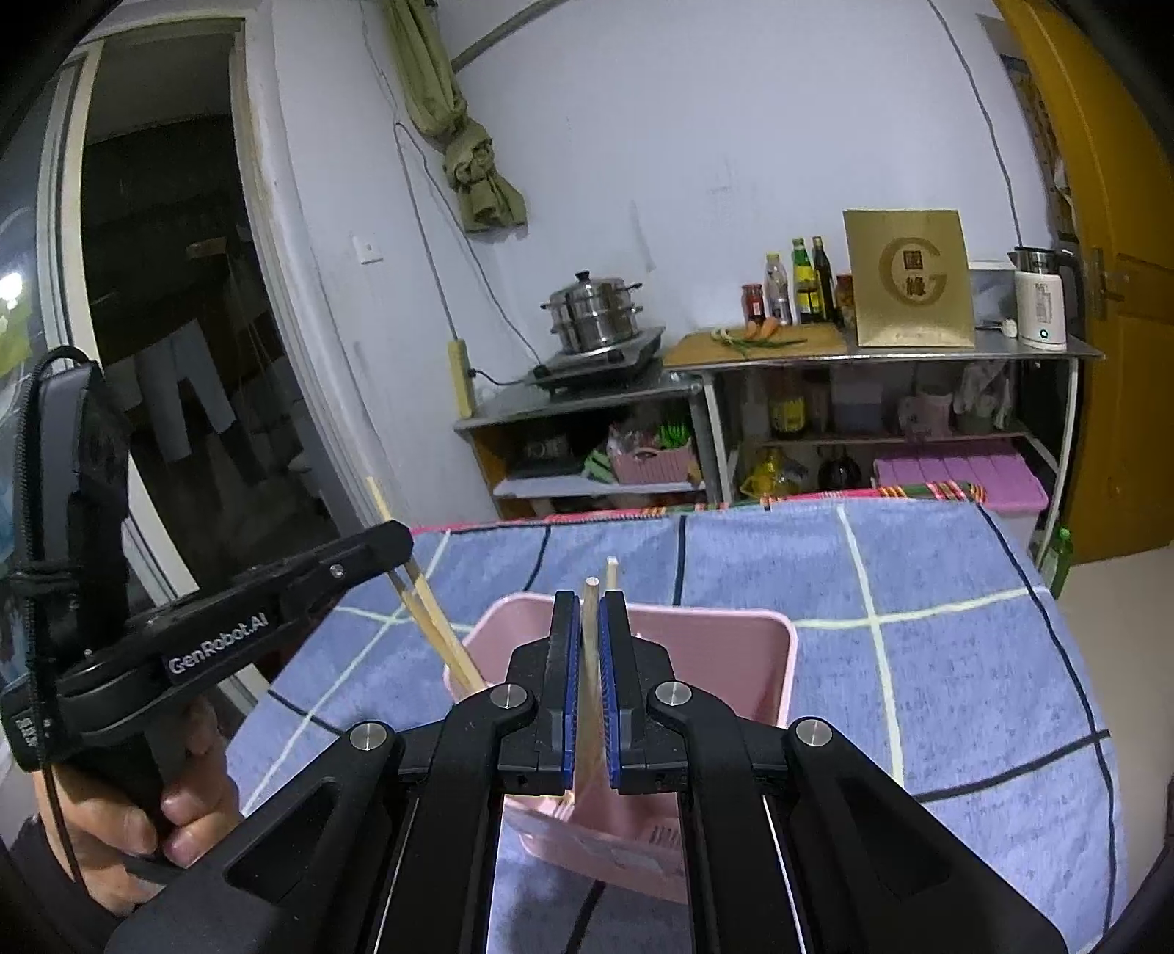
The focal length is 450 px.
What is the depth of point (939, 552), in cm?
31.2
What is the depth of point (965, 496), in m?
0.364
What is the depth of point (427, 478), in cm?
123.9
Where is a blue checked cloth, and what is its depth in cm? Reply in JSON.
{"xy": [935, 647], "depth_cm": 24.0}
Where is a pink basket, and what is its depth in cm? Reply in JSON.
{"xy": [646, 465], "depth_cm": 117.8}
